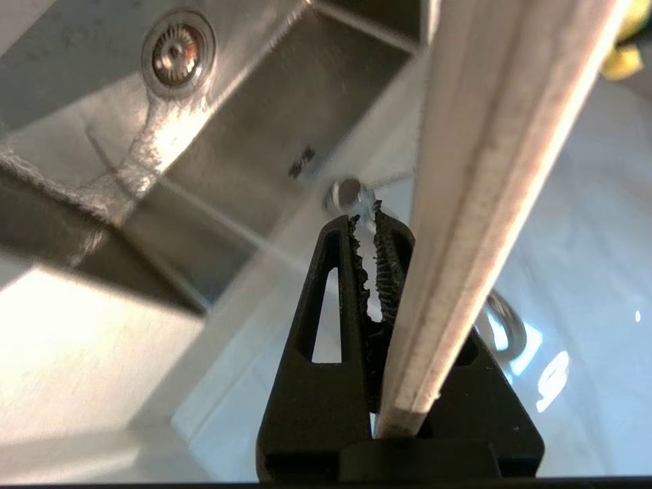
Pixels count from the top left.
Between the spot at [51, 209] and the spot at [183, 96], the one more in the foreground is the spot at [51, 209].
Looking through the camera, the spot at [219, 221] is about 0.59 m away.
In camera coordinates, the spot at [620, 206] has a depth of 0.63 m.
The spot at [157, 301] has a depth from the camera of 0.46 m.
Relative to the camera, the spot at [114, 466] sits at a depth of 0.47 m.
